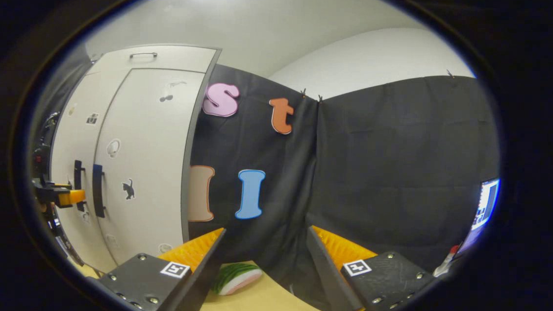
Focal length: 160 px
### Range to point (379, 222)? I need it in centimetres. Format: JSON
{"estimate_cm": 62.6}

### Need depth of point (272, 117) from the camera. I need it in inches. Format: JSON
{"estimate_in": 36.1}

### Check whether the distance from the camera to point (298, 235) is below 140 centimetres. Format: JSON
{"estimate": true}

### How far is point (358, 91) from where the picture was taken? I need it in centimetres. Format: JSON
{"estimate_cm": 89.1}

